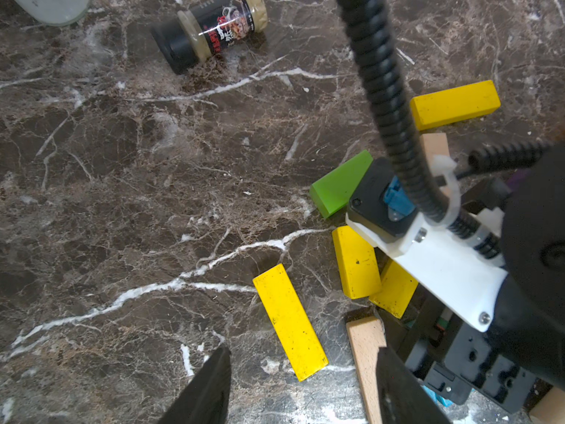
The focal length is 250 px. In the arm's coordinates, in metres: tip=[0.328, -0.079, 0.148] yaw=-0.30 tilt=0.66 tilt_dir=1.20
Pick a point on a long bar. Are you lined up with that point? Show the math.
Long bar: pixel (288, 321)
Spot straight below the gripper: (295, 310)
Offset right in the picture ≈ -0.007 m
Offset up in the picture ≈ -0.008 m
Picture right, in the arm's axes = (cos(yaw), sin(yaw)) = (cos(-0.30), sin(-0.30)) = (0.955, -0.296)
Picture up, in the arm's axes = (-sin(yaw), cos(yaw)) = (0.296, 0.955)
Move = offset right * picture right + offset up * picture up = -0.007 * (0.955, -0.296) + (-0.008) * (0.296, 0.955) = (-0.009, -0.006) m
Goal = tip + move = (0.328, -0.079) + (-0.009, -0.006) = (0.319, -0.085) m
Distance to move = sqrt((-0.009)^2 + (-0.006)^2) = 0.011 m
Lined up (within 0.02 m)? 0.011 < 0.02, so yes
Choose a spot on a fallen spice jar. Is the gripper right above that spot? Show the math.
Fallen spice jar: pixel (212, 33)
Spot straight below the gripper: (295, 310)
Offset right in the picture ≈ -0.078 m
Offset up in the picture ≈ 0.236 m
Picture right, in the arm's axes = (cos(yaw), sin(yaw)) = (cos(-0.30), sin(-0.30)) = (0.955, -0.296)
Picture up, in the arm's axes = (-sin(yaw), cos(yaw)) = (0.296, 0.955)
Move = offset right * picture right + offset up * picture up = -0.078 * (0.955, -0.296) + 0.236 * (0.296, 0.955) = (-0.005, 0.248) m
Goal = tip + move = (0.328, -0.079) + (-0.005, 0.248) = (0.323, 0.169) m
Distance to move = sqrt((-0.005)^2 + 0.248^2) = 0.248 m
Lined up (within 0.02 m)? 0.248 >= 0.02, so no
